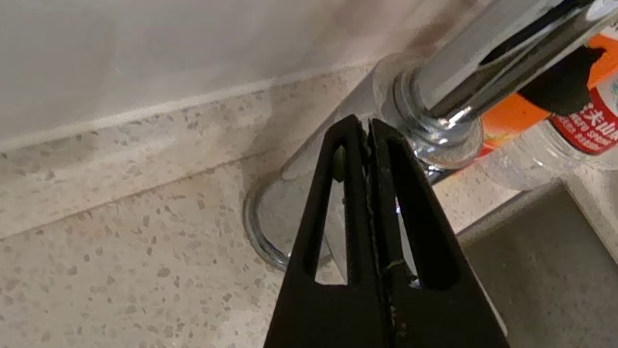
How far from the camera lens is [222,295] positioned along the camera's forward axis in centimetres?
22.5

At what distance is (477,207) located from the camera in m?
0.325

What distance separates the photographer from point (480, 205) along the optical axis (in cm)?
32.6

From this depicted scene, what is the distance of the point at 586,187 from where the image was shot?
1.296ft

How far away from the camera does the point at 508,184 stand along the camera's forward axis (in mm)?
333

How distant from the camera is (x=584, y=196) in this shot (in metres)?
0.398

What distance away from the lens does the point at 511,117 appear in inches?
9.00

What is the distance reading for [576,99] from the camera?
0.209m

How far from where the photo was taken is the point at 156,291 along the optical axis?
8.35 inches
